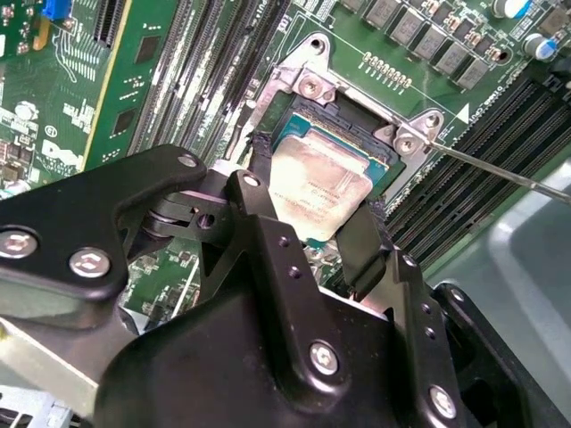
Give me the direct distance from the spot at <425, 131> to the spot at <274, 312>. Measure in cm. 11.2 cm
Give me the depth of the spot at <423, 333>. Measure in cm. 8.3 cm
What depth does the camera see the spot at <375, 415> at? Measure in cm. 6.5 cm
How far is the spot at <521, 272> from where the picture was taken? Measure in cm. 15.3 cm
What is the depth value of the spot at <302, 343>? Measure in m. 0.062 m
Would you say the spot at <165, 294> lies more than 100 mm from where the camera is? yes
